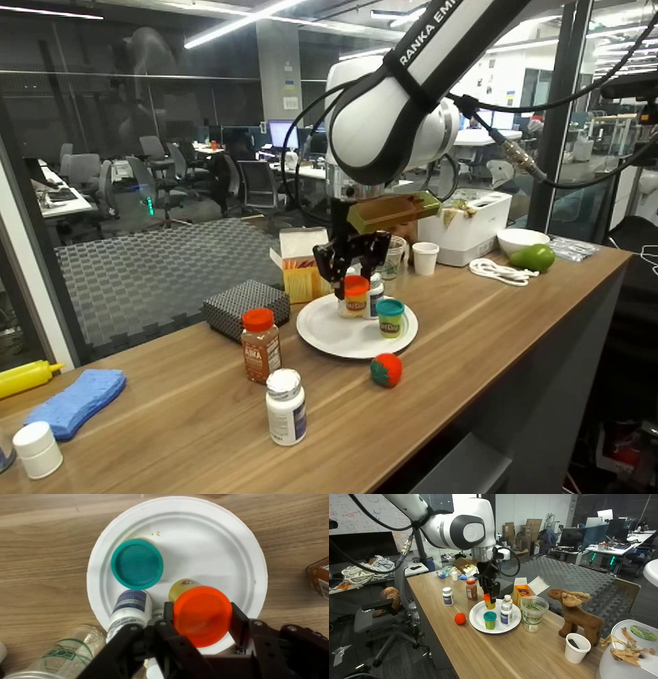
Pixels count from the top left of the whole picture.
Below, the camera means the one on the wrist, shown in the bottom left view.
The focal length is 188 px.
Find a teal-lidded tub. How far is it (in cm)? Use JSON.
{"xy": [137, 564], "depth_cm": 18.5}
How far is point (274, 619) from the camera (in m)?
0.270
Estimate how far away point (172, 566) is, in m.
0.239
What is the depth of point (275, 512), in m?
0.214
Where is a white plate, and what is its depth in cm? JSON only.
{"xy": [203, 553], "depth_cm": 23.1}
